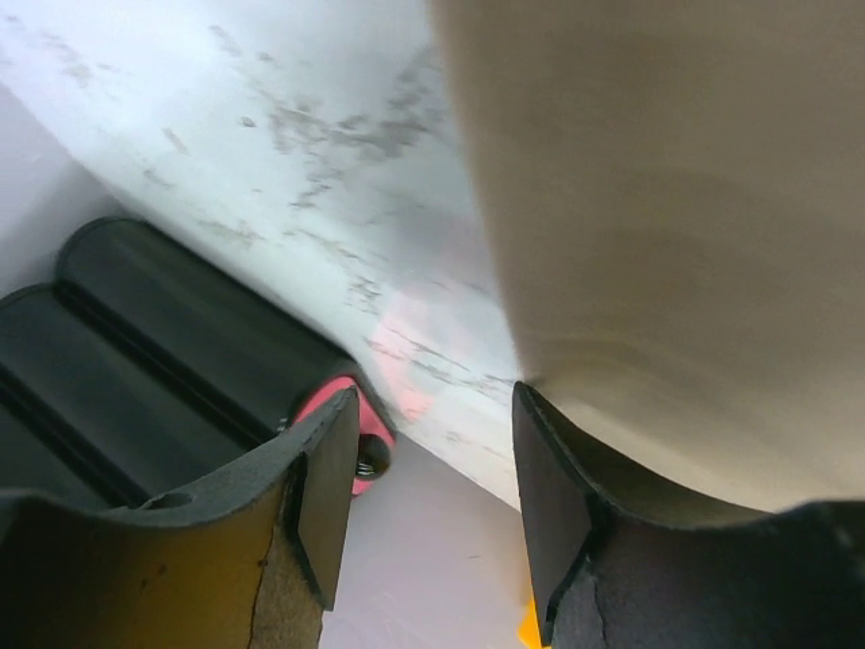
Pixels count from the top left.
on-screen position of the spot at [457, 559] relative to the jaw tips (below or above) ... below
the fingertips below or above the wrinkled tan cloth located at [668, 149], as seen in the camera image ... below
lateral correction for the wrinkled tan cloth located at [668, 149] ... right
